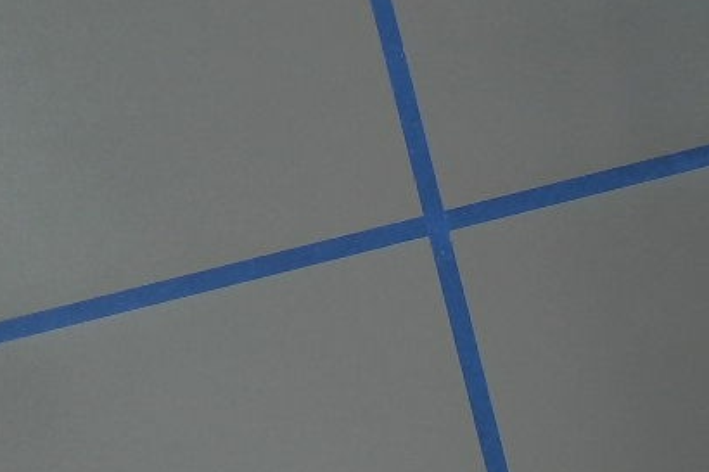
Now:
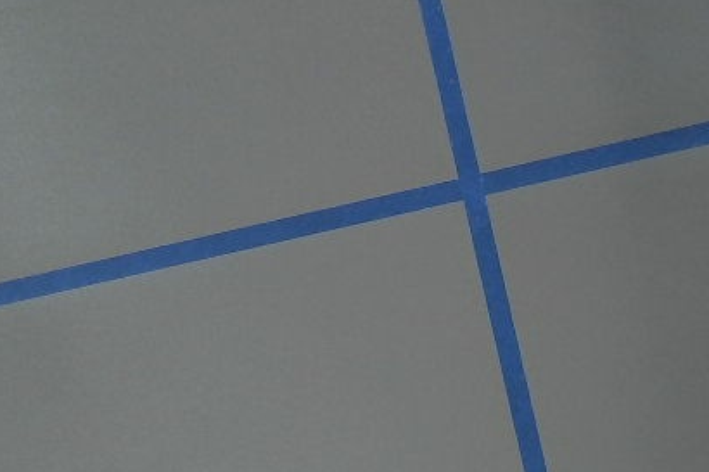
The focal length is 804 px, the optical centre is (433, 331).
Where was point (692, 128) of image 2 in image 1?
[644, 164]
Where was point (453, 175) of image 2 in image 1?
[419, 212]
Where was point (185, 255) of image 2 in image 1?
[165, 293]
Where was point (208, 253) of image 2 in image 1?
[186, 291]
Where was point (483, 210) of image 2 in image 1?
[448, 245]
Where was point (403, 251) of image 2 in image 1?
[372, 286]
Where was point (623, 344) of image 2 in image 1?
[584, 370]
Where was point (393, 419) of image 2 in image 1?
[365, 446]
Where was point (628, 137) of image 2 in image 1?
[583, 173]
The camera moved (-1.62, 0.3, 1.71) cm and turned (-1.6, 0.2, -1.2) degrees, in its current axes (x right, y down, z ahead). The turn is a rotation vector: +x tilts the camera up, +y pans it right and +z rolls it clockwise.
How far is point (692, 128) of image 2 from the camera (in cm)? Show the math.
In image 1: (644, 164)
Lens distortion: small
With the camera's turn undone = (644, 164) rotated by (1.6, -0.2, 1.2) degrees = (646, 145)
Shift in x = 646 - 692 = -46 px
Pixels from centre = 646 - 433 = 213 px
Depth = (focal length * move right - pixels from centre * move ahead) / shift = (804 * (-1.62) - 213 * 1.71) / (-46) = (-1302.48 - 364.23) / (-46) = -1666.71 / (-46) = 36.2 cm
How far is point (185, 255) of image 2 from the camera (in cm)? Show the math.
In image 1: (165, 293)
Lens distortion: small
With the camera's turn undone = (165, 293) rotated by (1.6, -0.2, 1.2) degrees = (162, 265)
Shift in x = 162 - 185 = -23 px
Pixels from centre = 162 - 433 = -271 px
Depth = (focal length * move right - pixels from centre * move ahead) / shift = (804 * (-1.62) - (-271) * 1.71) / (-23) = (-1302.48 - (-463.41)) / (-23) = -839.07 / (-23) = 36.5 cm
